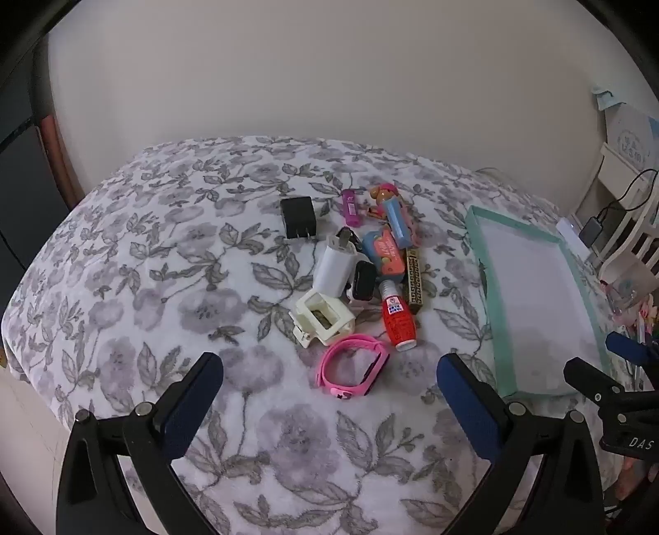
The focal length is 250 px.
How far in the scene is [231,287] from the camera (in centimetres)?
26.4

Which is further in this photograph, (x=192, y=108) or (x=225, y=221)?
(x=192, y=108)

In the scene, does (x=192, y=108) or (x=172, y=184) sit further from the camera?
(x=192, y=108)

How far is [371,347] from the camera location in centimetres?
22.5

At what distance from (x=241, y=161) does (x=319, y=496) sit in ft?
1.78

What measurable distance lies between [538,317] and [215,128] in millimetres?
830

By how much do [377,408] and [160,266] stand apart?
0.30 metres

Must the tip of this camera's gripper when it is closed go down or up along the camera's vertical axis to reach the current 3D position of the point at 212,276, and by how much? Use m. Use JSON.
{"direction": "up", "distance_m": 0.042}

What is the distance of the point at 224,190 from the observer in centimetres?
38.3

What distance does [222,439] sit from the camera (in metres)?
0.17

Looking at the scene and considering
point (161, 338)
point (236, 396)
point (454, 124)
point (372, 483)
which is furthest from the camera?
point (454, 124)

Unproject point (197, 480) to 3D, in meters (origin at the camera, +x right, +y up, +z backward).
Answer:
(-0.109, -0.164, -0.141)

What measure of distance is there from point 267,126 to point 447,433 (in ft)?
2.31

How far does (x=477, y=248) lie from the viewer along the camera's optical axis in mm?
306

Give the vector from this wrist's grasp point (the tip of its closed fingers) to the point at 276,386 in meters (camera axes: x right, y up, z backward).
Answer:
(-0.044, -0.054, -0.072)

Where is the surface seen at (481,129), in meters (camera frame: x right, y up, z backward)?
(0.370, 0.374, -0.447)

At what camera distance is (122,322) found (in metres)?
0.22

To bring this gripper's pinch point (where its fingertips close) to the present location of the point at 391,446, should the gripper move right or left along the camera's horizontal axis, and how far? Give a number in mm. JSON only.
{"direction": "right", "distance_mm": 53}

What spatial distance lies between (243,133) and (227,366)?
24.19 inches

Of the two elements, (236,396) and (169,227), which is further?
(169,227)

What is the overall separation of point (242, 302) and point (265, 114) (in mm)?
530

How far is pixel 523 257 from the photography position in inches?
12.79

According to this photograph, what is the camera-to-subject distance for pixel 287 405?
0.19 metres

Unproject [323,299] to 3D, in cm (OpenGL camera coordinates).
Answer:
(-0.5, -1.5, -23.2)

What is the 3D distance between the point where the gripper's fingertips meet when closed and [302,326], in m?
0.08

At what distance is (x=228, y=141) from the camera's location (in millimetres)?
527

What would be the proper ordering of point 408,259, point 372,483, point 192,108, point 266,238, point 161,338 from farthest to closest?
point 192,108 > point 266,238 > point 408,259 > point 161,338 > point 372,483
